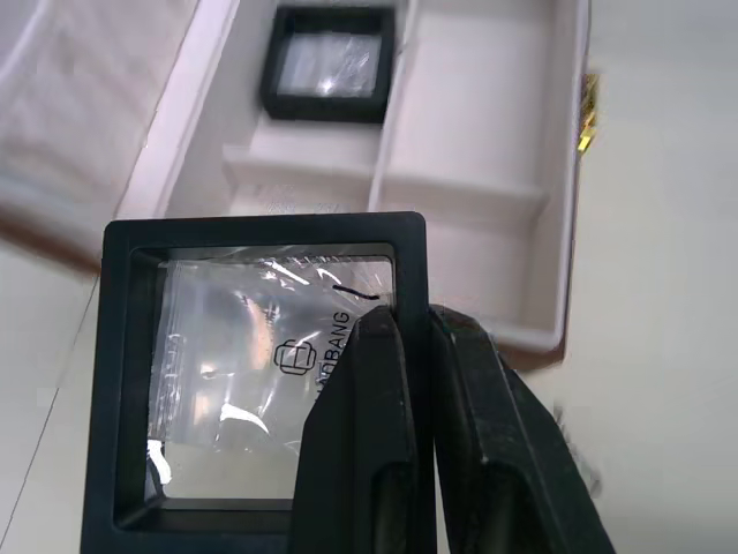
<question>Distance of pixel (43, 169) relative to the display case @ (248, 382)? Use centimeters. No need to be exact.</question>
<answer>13 centimeters</answer>
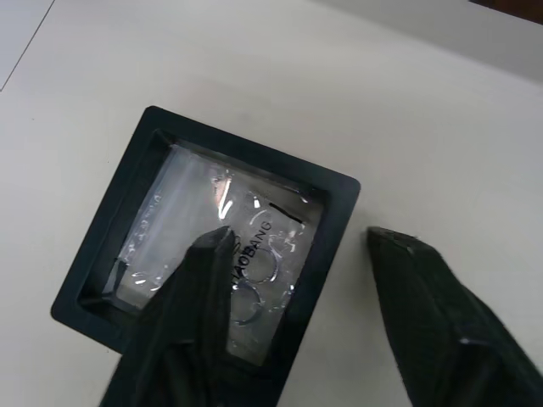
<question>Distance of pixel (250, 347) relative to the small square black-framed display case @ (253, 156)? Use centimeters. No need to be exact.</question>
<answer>6 centimeters</answer>
